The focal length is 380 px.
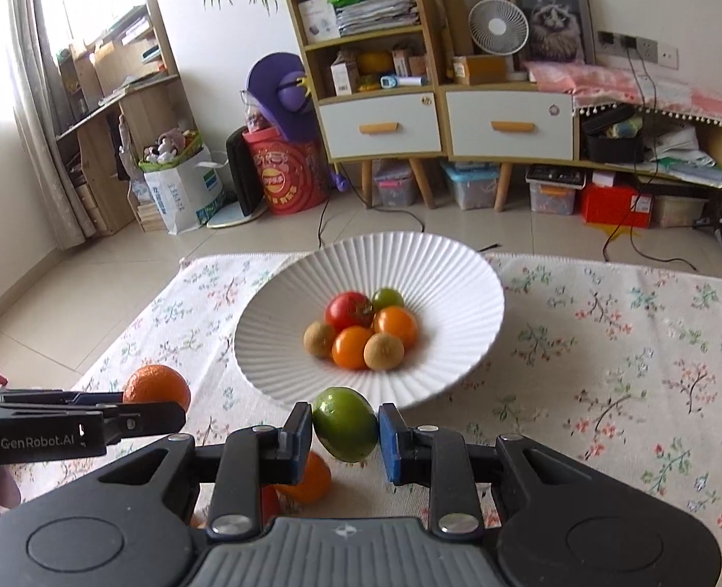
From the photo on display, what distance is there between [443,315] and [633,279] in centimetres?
20.2

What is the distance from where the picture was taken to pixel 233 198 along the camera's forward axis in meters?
1.614

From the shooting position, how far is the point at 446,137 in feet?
3.328

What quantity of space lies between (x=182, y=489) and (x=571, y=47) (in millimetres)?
1364

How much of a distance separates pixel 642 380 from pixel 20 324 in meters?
2.103

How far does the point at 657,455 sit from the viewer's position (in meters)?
0.172

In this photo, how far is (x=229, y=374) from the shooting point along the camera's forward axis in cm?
31.1

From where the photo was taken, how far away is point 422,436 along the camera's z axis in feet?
0.312

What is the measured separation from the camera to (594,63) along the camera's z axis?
890mm

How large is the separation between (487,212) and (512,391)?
990 mm

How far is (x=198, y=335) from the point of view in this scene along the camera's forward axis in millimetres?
368

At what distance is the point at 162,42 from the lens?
1.297 m

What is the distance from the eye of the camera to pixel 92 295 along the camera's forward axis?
4.258 ft

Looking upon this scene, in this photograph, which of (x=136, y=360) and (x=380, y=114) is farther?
(x=380, y=114)

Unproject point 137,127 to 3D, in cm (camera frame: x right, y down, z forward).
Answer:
(-96.0, -74.9, 136.3)

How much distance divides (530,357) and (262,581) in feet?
0.869

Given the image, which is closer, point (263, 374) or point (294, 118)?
point (263, 374)

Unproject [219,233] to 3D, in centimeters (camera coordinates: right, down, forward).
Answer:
(-54.6, -23.8, 141.2)

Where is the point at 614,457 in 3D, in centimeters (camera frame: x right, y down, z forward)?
(15.9, 9.7, 18.3)

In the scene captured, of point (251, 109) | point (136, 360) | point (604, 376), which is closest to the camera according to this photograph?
point (604, 376)

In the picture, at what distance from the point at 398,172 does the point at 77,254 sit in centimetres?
185.9

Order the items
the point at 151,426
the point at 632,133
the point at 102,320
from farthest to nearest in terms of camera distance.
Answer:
the point at 102,320, the point at 632,133, the point at 151,426
